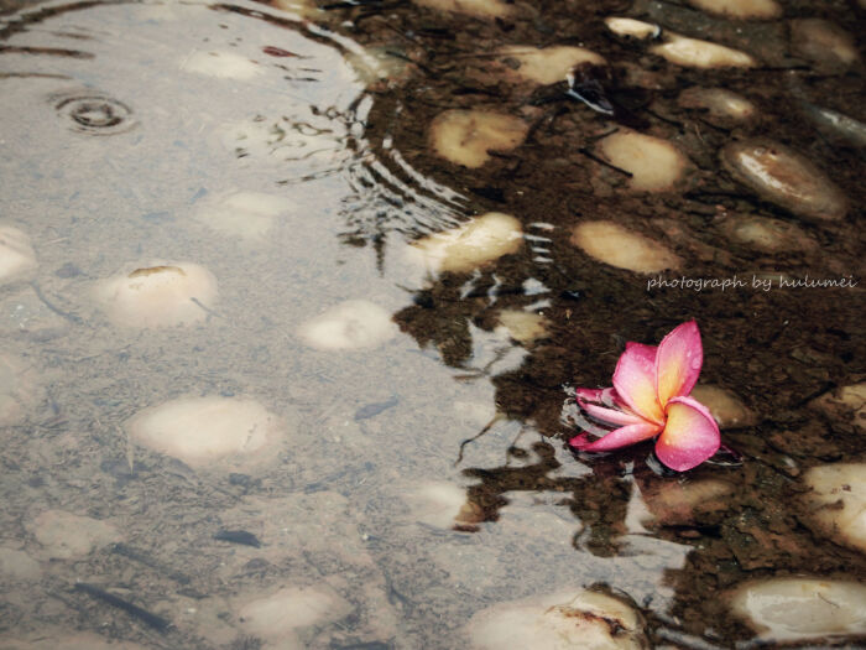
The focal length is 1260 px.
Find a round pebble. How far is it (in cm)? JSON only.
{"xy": [209, 431], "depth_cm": 56.1}
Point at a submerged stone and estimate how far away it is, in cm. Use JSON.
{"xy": [558, 624], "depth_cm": 50.4}
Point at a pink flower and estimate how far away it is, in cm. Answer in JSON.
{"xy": [656, 401], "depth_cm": 57.8}
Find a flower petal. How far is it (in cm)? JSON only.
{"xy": [616, 437], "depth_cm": 56.3}
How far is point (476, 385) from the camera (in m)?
0.599
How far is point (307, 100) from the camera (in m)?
0.776
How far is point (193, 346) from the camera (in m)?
0.603
